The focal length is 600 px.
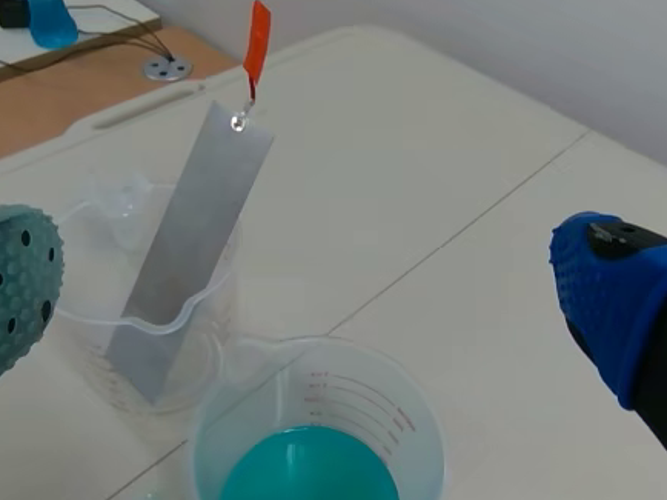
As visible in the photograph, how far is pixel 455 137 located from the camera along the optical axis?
19.69 inches

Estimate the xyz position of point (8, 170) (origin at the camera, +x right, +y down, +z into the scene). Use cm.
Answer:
(-23.3, -5.8, 43.8)

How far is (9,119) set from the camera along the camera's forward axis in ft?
2.779

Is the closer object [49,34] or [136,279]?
[136,279]

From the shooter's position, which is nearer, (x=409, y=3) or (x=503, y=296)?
(x=503, y=296)

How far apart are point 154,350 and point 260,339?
7.8 centimetres

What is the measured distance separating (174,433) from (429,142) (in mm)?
302

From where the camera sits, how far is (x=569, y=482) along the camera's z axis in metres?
0.305

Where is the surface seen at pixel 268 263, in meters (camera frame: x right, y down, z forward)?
(-0.042, 0.009, 0.396)

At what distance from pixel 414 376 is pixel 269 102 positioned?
0.285 metres

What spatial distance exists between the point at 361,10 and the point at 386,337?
521 millimetres

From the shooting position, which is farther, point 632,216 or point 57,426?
point 632,216

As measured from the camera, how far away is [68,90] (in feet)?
2.963

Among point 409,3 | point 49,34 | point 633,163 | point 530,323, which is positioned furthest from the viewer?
point 49,34

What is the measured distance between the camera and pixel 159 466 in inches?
11.85

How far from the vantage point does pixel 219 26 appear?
3.211 ft

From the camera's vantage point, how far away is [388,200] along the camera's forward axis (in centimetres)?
44.2

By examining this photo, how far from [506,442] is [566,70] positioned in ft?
1.373

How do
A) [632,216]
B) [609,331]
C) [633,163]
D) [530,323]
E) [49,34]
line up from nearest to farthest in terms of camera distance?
[609,331] → [530,323] → [632,216] → [633,163] → [49,34]

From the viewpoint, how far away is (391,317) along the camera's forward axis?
37.0 cm

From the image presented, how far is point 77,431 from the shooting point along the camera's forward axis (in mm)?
311

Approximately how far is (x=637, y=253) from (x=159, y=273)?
261 mm

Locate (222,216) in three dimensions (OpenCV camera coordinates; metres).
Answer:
(-0.053, -0.016, 0.289)
